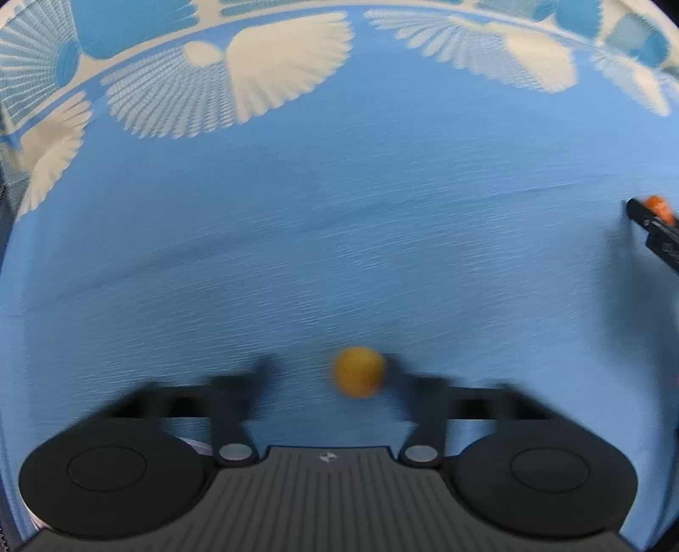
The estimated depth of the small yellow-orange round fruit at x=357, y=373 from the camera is 147 millimetres.
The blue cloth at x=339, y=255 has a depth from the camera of 178 millimetres.
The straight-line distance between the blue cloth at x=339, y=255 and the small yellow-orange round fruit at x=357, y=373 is 67 millimetres.
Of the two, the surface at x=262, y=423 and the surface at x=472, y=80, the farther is the surface at x=472, y=80.
